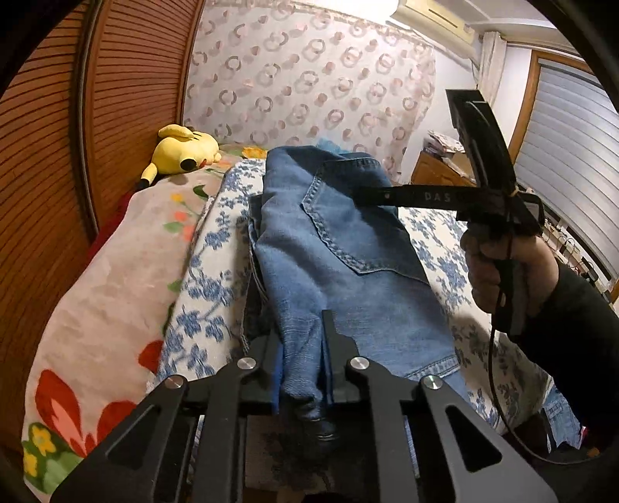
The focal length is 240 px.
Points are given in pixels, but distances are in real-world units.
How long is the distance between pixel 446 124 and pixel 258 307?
98.34 inches

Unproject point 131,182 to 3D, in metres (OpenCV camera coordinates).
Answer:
(-0.570, -0.259, 0.627)

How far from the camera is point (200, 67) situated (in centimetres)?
130.9

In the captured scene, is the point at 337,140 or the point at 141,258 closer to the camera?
the point at 141,258

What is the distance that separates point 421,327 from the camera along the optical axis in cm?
13.4

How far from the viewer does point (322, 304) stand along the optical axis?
0.13 meters

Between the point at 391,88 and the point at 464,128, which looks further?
the point at 391,88

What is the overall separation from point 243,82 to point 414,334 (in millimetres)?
2021

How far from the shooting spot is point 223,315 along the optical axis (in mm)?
161

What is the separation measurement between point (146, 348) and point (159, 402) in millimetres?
365

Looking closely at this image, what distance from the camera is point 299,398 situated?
0.08 meters

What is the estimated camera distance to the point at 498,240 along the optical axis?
0.14m

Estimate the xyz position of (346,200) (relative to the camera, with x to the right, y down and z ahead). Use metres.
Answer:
(0.039, -0.053, 0.206)

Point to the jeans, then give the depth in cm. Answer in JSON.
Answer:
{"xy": [341, 248], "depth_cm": 16.6}

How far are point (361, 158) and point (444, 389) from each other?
205mm

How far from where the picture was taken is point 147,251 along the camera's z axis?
19.05 inches

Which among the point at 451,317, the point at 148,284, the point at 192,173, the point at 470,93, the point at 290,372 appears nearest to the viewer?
the point at 290,372

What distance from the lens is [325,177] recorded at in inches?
8.35
